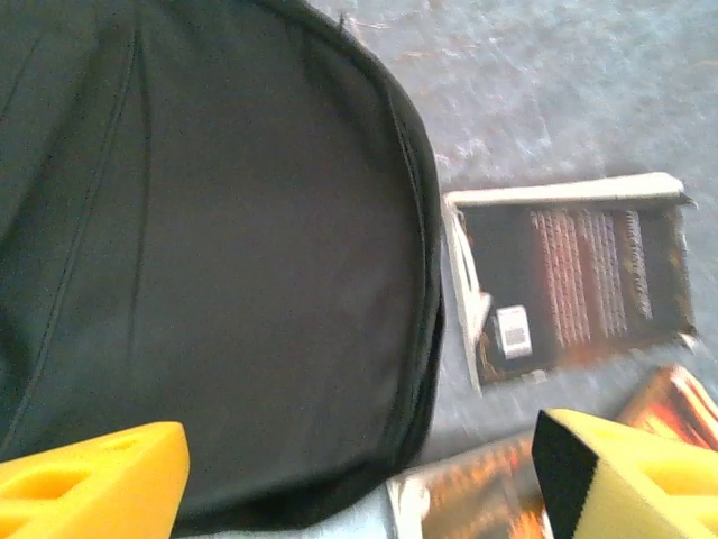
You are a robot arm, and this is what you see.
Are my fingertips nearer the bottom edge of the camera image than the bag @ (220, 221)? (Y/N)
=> Y
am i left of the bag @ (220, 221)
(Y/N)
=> N
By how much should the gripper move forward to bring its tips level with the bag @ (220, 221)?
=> 5.3 in
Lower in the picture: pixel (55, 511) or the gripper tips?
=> pixel (55, 511)
